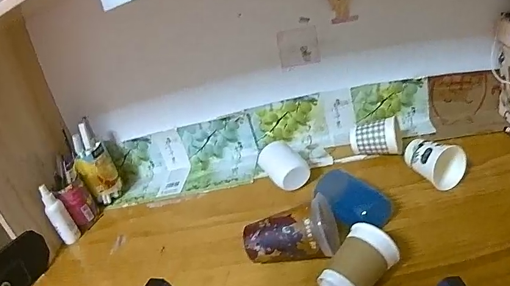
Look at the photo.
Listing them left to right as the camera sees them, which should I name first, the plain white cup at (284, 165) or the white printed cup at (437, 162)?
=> The plain white cup
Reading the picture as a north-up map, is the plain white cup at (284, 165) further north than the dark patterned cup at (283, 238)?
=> Yes
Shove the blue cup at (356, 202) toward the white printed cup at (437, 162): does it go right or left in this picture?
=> Right
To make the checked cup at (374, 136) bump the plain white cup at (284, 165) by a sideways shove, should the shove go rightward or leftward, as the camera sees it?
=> Leftward
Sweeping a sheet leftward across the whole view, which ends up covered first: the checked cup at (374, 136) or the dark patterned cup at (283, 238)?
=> The checked cup
